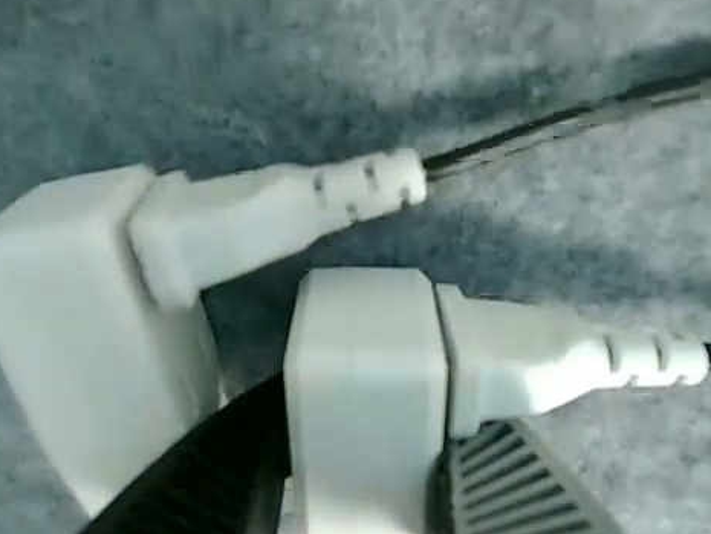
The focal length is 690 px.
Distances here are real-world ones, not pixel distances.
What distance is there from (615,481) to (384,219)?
0.079 m

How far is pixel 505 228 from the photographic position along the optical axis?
12.4 cm

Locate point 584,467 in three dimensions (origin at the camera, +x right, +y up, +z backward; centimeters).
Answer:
(4.9, -4.3, -14.7)

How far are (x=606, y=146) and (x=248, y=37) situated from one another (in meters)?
0.062

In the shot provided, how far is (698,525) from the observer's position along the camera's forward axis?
15.4 cm

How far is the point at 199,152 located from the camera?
0.121 meters

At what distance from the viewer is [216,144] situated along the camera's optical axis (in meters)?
0.120

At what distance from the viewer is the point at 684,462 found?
146 millimetres

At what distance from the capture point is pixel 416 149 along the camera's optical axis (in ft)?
0.393

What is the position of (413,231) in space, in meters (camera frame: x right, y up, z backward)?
(0.010, 0.006, -0.124)

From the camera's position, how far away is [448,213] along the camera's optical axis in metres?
0.123

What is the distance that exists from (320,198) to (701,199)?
2.71 inches

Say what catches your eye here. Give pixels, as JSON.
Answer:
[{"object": "white socket block", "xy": [367, 374]}, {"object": "white plug", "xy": [542, 357]}]

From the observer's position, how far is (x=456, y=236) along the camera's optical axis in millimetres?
125

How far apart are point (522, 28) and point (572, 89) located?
0.044 feet
